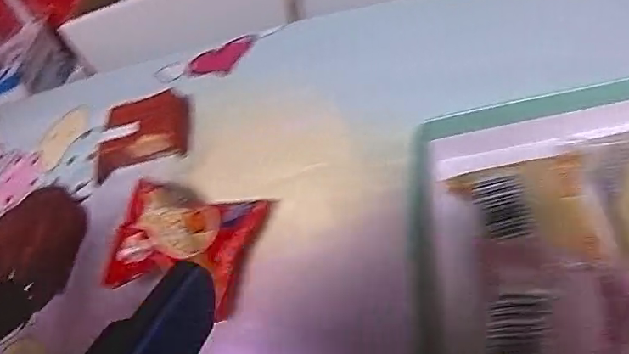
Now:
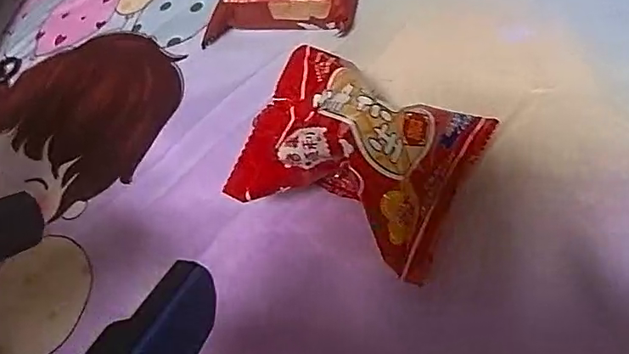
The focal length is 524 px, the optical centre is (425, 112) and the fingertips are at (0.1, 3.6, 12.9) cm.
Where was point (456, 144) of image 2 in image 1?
[238, 224]
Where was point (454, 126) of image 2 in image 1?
[235, 212]
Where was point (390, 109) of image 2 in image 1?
[189, 210]
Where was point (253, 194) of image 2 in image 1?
[118, 284]
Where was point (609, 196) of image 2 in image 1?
[353, 238]
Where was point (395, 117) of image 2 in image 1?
[185, 216]
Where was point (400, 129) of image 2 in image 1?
[188, 224]
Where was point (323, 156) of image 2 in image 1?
[142, 253]
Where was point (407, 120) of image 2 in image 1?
[193, 217]
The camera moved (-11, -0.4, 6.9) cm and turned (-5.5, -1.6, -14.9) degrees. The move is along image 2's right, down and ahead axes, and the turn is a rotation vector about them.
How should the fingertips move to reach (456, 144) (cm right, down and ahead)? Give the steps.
Match in image 1: (238, 224)
Lens distortion: too large to triangulate
Depth by eye ≈ 19.0 cm
Right of the camera = (x - centre x) · depth / focal length = (456 - 425) · 19.0 / 524 = 1.1 cm
Down from the camera = (y - centre y) · depth / focal length = (144 - 112) · 19.0 / 524 = 1.2 cm
From the fingertips = (right, down, depth) - fingertips = (1.1, 1.2, 19.0) - (0.1, 3.6, 12.9) = (1.0, -2.4, 6.1) cm
Between the fingers? no
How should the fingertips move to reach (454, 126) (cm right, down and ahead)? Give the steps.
Match in image 1: (235, 212)
Lens distortion: too large to triangulate
Depth by eye ≈ 19.1 cm
Right of the camera = (x - centre x) · depth / focal length = (454 - 425) · 19.1 / 524 = 1.1 cm
Down from the camera = (y - centre y) · depth / focal length = (126 - 112) · 19.1 / 524 = 0.5 cm
From the fingertips = (right, down, depth) - fingertips = (1.1, 0.5, 19.1) - (0.1, 3.6, 12.9) = (1.0, -3.1, 6.2) cm
Between the fingers? no
